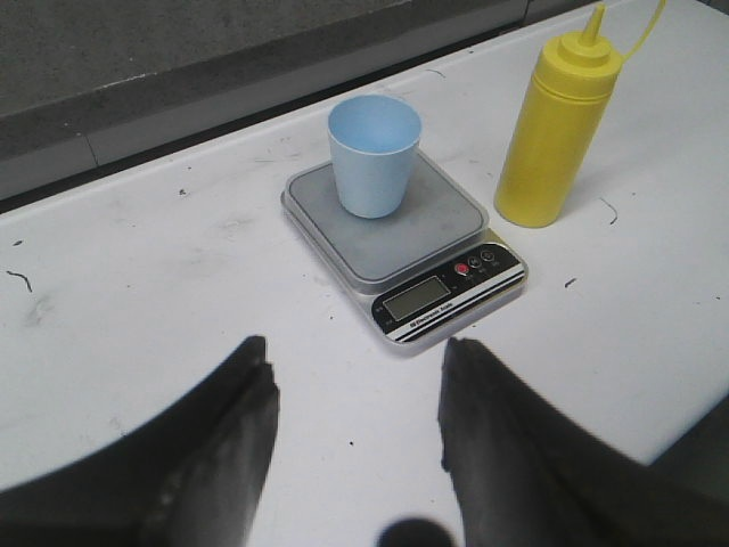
4.7 in wide hole, the cup at x=373, y=128 pass or not
Yes.
What is the length of the cup at x=373, y=128 at its widest or tallest, whichever is longer? Report lengths in inches.
The estimate for the length of the cup at x=373, y=128 is 4.0 in.
Tell me the distance from the viewpoint to the cup at x=373, y=128. Report lengths in inches.
The camera depth at the cup at x=373, y=128 is 18.3 in.
